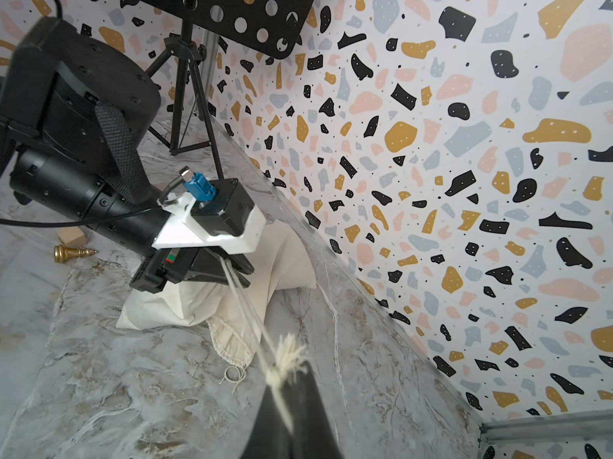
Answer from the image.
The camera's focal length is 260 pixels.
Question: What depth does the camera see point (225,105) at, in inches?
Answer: 31.6 inches

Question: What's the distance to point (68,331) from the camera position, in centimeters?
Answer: 37.6 centimeters

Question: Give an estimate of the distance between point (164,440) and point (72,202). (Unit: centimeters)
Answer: 35.5 centimeters

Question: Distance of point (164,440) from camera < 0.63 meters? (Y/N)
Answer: Y

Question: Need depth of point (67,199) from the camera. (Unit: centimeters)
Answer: 18.3 centimeters

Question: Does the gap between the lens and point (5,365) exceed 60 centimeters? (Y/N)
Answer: N

